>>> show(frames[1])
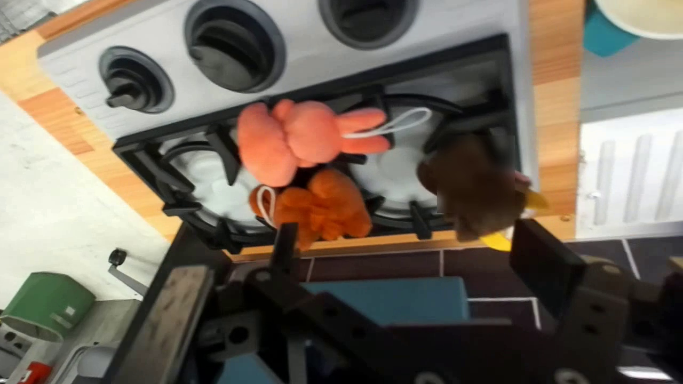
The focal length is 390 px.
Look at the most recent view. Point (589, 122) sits 23.1 cm from the camera.
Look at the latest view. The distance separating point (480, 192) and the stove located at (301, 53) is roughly 12.2 cm.
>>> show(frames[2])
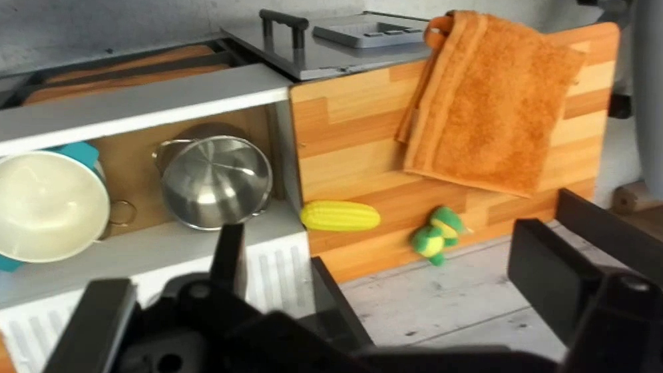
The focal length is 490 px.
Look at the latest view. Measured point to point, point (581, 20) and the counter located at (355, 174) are 103.5 cm apart.
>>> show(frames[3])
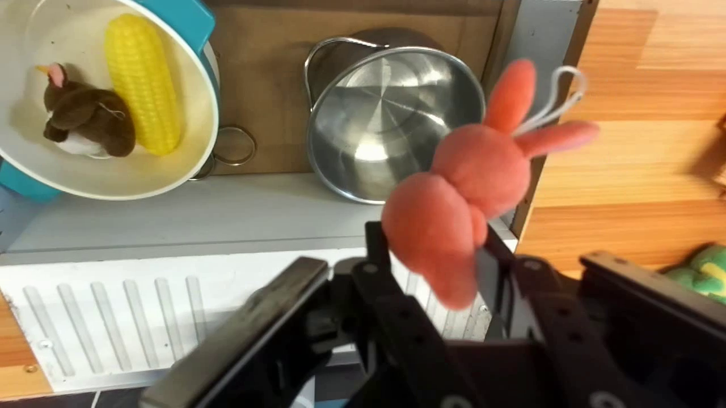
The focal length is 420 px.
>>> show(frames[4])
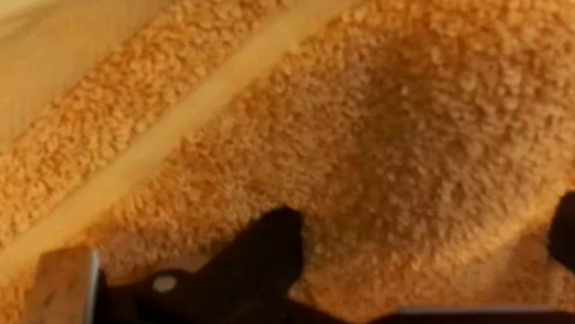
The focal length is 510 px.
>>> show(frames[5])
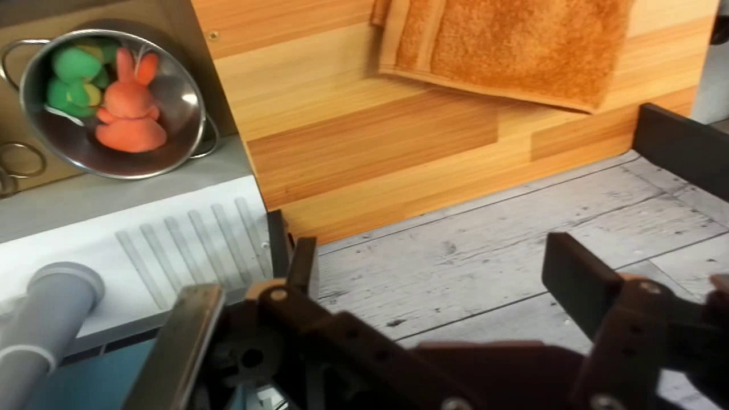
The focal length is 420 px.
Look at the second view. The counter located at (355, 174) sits 53.3 cm from the camera.
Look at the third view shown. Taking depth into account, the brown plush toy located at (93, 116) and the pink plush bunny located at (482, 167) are 21.9 cm apart.
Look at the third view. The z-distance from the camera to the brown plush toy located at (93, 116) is 23.8 cm.
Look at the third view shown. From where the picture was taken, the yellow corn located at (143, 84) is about 24.6 cm away.
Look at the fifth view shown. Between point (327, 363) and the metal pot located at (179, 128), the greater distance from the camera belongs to the metal pot located at (179, 128).
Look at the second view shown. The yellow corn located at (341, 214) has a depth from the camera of 52.3 cm.
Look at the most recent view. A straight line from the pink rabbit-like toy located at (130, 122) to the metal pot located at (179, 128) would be 3.7 cm long.
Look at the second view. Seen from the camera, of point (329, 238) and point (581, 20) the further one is point (581, 20).
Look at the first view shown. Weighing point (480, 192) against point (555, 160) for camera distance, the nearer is point (480, 192).
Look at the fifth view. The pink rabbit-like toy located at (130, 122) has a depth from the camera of 33.9 cm.
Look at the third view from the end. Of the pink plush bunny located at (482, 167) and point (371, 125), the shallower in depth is the pink plush bunny located at (482, 167).
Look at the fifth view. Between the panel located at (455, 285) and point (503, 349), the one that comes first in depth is point (503, 349).
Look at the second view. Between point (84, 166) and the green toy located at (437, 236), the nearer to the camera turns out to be point (84, 166).
